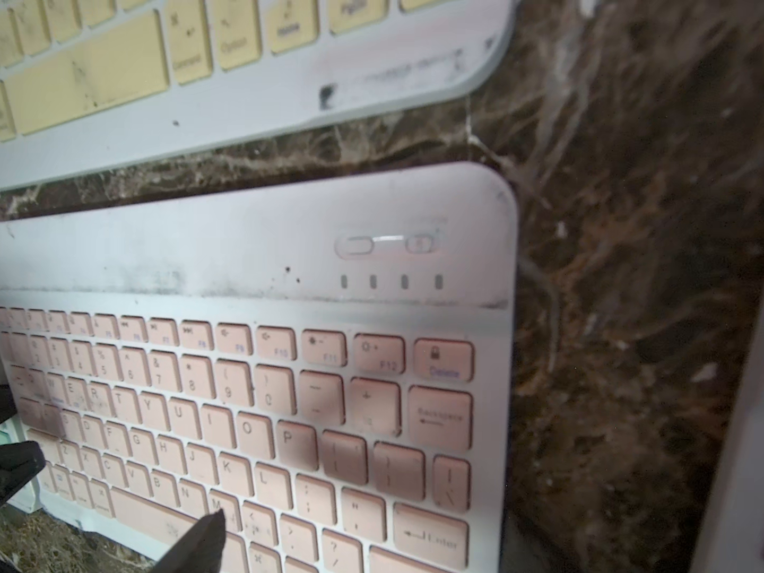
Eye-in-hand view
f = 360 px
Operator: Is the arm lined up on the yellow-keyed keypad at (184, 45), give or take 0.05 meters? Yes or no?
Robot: No
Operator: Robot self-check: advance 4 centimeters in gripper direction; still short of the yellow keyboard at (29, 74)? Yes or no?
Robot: Yes
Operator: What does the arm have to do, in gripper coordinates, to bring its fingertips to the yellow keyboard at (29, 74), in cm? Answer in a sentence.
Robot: The fingertips will meet the yellow keyboard at (29, 74) after a gripper-frame move of 11.9 centimeters to the left, 10.7 centimeters up and 8.8 centimeters forward.
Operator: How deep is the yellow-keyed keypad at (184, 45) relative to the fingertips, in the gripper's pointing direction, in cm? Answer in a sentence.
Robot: The forward offset of the yellow-keyed keypad at (184, 45) from the gripper's fingertips along the tool axis is 5.6 centimeters.
